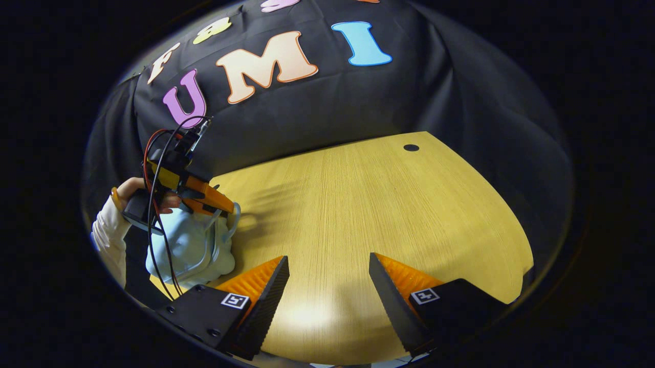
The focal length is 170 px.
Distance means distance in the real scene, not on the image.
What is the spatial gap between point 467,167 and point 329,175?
1.462 ft

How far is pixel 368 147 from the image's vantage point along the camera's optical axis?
59.1cm

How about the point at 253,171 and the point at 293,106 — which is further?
the point at 253,171

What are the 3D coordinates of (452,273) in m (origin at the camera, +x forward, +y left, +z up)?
(0.178, -0.208, -0.160)

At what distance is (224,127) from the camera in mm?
561

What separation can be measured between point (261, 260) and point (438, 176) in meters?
0.50

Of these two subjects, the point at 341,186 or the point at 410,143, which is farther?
the point at 410,143

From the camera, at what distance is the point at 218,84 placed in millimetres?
421

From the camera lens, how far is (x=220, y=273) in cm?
23.8

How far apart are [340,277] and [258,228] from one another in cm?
25.1

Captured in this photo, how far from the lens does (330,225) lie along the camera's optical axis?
345mm

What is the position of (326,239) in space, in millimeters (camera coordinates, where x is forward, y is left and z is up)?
(318, 2, -115)

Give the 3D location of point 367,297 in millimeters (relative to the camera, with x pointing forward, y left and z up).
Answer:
(200, -62, -192)

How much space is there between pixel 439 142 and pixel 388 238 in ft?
1.66

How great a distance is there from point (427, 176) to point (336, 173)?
272mm

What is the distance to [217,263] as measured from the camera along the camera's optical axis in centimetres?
22.9

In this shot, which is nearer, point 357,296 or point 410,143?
point 357,296

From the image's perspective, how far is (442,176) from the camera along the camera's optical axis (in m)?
0.37

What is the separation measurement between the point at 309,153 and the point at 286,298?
0.58 meters

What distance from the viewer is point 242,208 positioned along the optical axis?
472 mm

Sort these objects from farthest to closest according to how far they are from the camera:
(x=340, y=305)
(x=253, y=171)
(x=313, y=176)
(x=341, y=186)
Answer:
(x=253, y=171) > (x=313, y=176) > (x=341, y=186) > (x=340, y=305)

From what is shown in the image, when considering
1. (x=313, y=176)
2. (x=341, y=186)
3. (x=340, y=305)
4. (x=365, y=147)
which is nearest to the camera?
(x=340, y=305)

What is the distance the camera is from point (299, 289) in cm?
23.5
